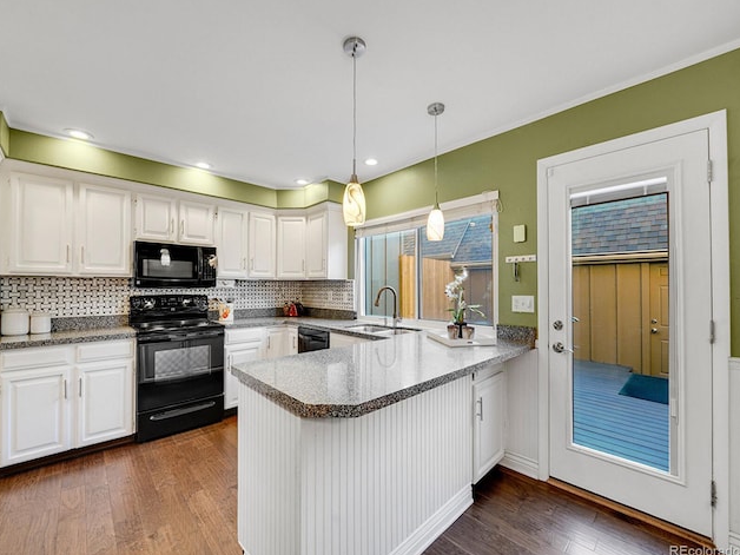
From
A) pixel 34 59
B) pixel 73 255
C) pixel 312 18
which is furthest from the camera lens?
pixel 73 255

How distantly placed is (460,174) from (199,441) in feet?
10.7

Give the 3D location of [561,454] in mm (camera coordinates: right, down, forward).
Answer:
(1279, 1181, 2180)

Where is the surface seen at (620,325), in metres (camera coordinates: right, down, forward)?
(1.53, 0.30, 2.00)

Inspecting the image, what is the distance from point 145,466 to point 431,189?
327cm

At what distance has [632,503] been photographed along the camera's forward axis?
1912 mm

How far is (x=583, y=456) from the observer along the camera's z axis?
2.09 m

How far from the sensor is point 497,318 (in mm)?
2571

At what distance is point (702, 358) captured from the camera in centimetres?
172

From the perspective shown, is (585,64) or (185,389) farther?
(185,389)

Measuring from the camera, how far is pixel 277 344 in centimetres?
380

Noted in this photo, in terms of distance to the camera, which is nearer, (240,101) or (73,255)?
(240,101)

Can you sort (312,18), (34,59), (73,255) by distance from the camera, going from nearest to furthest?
(312,18)
(34,59)
(73,255)

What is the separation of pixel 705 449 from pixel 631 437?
0.32m

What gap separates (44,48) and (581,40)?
9.19 ft

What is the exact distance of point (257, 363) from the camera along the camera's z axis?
1638mm

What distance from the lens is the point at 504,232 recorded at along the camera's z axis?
8.33ft

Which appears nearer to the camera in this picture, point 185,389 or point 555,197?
point 555,197

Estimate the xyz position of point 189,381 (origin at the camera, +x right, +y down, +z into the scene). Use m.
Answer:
(-1.70, 0.98, 3.06)

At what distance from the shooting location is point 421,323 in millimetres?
3308

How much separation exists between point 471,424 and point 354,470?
1.02m

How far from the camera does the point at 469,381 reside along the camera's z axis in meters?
1.99

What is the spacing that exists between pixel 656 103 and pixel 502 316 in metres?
1.59
